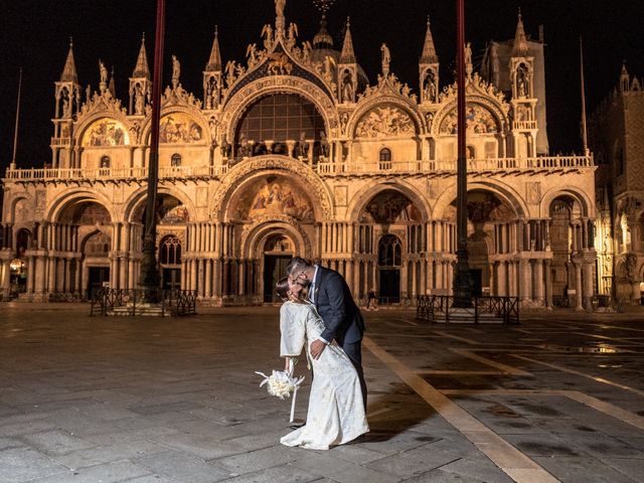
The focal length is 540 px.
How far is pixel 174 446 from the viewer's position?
4699mm

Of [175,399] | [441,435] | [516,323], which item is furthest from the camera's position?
[516,323]

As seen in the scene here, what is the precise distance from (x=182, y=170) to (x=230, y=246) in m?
5.65

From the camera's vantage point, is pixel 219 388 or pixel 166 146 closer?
pixel 219 388

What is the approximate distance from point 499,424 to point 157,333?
36.8 feet

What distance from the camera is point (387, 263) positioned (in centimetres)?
3478

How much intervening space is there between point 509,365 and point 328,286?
593 centimetres

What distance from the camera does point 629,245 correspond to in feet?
131

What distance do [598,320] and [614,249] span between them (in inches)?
907

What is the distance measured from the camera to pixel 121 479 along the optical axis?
3.90 m

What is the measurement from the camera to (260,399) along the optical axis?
665cm

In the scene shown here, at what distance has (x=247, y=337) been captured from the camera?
46.5 feet

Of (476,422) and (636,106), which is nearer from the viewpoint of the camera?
(476,422)

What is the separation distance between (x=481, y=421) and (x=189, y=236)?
30.5 meters

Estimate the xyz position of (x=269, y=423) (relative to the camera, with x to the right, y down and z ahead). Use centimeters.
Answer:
(-54, 186, 557)

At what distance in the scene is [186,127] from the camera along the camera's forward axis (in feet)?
119

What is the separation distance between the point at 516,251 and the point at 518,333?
16244 millimetres

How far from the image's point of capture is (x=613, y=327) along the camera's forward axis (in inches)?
751

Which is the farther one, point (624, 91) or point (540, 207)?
point (624, 91)

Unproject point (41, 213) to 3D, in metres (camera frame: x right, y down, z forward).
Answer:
(-18.39, -1.82, 35.66)

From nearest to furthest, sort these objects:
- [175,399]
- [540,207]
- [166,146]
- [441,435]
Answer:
[441,435]
[175,399]
[540,207]
[166,146]

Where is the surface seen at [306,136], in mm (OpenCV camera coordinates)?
(-1015, -6841, 35344)

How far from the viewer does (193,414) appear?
5.84 m
